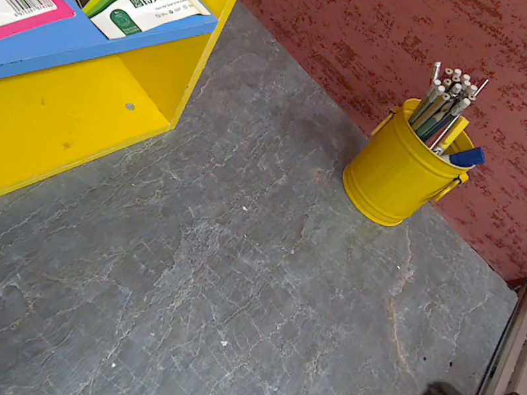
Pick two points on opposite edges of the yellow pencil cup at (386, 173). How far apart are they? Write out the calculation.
Real size ≈ 11.2 cm
Edge pixels: (349, 197), (428, 146)
Size in pixels = √((428 - 349)² + (197 - 146)²) = 94 px
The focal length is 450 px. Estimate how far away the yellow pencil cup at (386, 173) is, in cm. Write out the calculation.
Distance from the camera = focal length × real size / size in pixels = 450 × 11.2 / 94 = 53.6 cm
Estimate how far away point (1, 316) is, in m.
0.324
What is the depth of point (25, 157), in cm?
39.8
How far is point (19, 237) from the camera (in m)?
0.362
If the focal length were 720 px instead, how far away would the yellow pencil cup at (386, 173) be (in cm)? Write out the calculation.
Distance from the camera = focal length × real size / size in pixels = 720 × 11.2 / 94 = 85.8 cm
